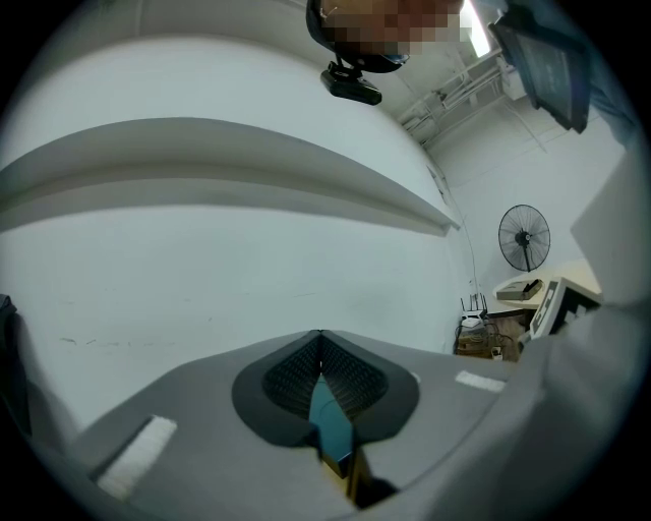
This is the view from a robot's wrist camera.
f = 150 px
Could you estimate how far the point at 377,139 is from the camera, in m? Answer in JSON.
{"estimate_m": 0.779}

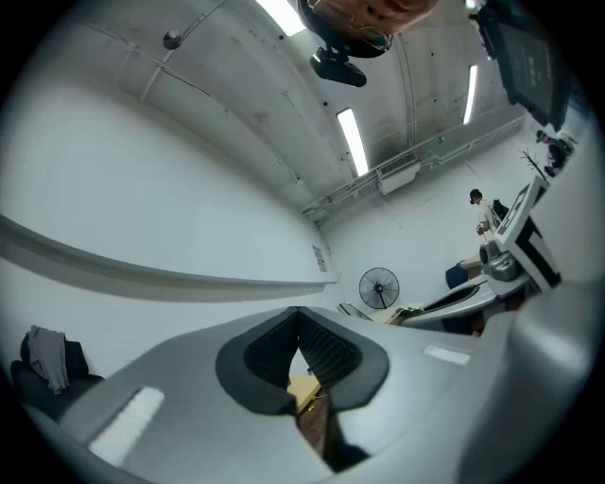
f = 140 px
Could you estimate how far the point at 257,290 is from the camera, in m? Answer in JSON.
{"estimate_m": 1.398}

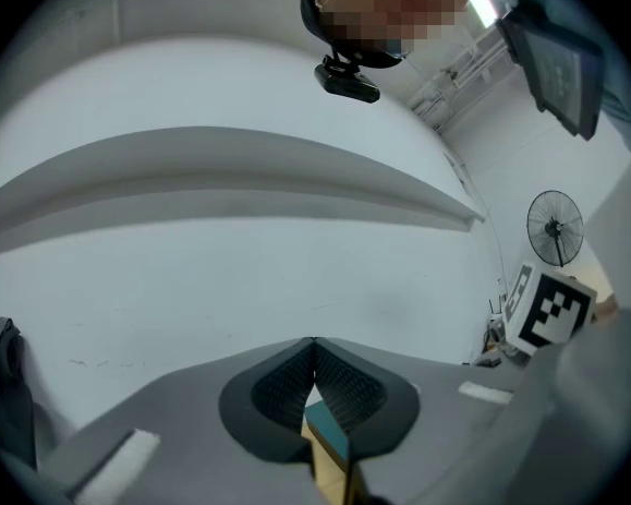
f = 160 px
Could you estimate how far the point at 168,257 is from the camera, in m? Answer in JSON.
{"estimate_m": 0.335}

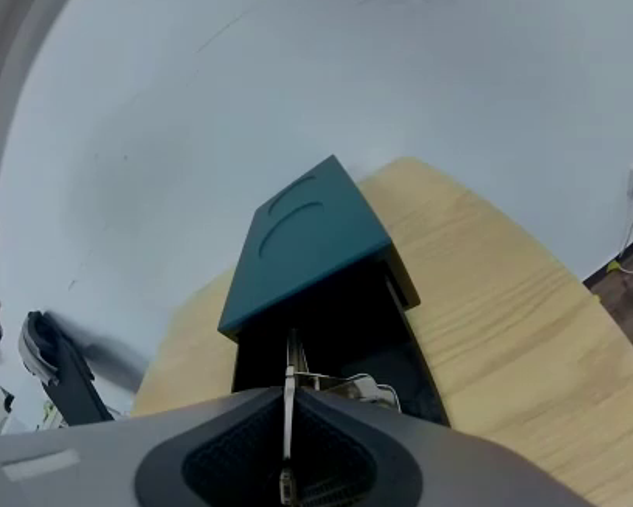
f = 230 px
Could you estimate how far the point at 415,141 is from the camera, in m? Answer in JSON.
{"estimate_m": 0.353}

